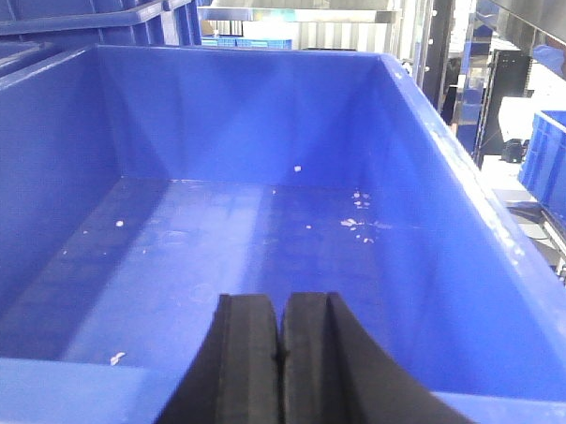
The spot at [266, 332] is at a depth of 96 millimetres.
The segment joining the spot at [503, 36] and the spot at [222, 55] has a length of 473 millimetres.
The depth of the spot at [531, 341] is 161 millimetres.
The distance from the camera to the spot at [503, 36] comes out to 729 millimetres.
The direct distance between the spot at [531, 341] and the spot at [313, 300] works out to 94 millimetres.
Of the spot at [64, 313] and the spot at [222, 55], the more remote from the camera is the spot at [222, 55].
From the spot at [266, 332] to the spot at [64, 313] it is 341 millimetres.
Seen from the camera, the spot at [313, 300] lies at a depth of 112 millimetres.
